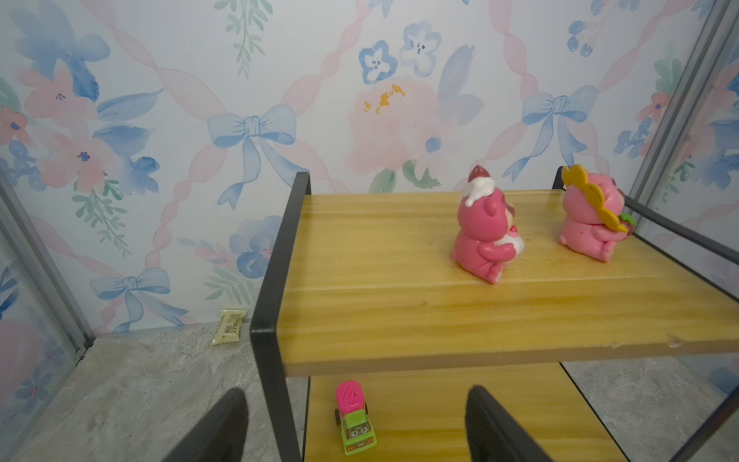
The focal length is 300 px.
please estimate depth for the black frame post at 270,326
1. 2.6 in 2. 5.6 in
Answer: 2. 5.6 in
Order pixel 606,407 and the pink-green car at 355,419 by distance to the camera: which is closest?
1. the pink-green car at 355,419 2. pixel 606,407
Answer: 1. the pink-green car at 355,419
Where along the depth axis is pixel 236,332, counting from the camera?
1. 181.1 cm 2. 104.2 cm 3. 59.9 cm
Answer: 3. 59.9 cm
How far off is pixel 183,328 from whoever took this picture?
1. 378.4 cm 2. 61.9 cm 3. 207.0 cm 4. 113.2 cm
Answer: 2. 61.9 cm
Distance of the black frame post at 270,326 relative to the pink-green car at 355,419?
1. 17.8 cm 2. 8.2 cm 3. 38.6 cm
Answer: 1. 17.8 cm
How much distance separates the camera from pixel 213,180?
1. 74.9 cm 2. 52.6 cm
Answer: 2. 52.6 cm
